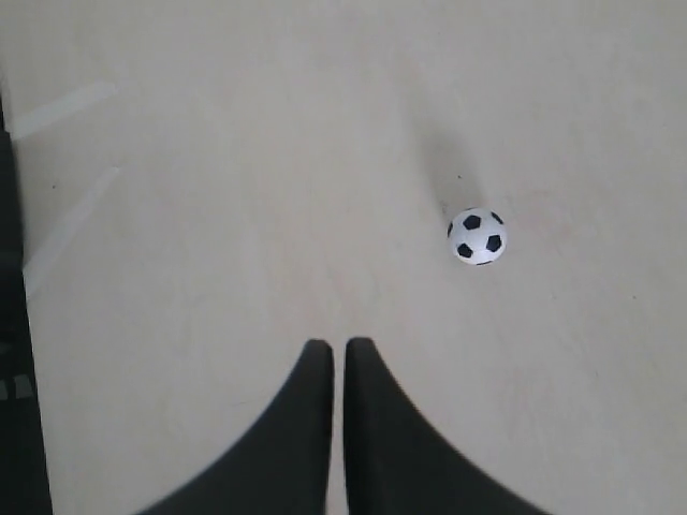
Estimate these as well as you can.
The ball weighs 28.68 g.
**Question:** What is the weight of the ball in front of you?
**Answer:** 28.68 g

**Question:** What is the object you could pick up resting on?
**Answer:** It is resting on a pale, flat surface.

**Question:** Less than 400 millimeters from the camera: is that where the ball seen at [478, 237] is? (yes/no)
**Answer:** yes

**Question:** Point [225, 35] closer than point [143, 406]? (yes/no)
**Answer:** no

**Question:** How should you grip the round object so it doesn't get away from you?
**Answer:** Center the fingers around it and close slowly.

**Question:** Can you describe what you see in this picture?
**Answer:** A small black and white ball patterned like a soccer ball sits on a pale surface, with my dark gripper fingers at the bottom and a dark object along the left edge.

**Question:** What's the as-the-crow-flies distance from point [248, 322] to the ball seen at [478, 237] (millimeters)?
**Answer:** 163 millimeters

